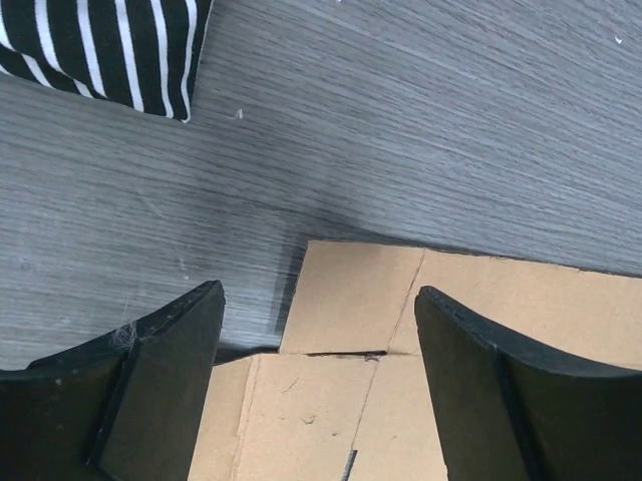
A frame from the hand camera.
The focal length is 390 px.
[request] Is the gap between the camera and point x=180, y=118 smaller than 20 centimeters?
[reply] yep
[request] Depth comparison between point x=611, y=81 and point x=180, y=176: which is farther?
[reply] point x=611, y=81
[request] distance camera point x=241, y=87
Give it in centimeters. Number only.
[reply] 14.0
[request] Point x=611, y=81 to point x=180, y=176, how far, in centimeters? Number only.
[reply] 19.8
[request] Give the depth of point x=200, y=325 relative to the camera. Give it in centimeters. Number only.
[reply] 12.3
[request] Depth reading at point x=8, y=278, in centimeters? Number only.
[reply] 14.1
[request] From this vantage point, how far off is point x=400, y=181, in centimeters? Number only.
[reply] 16.9
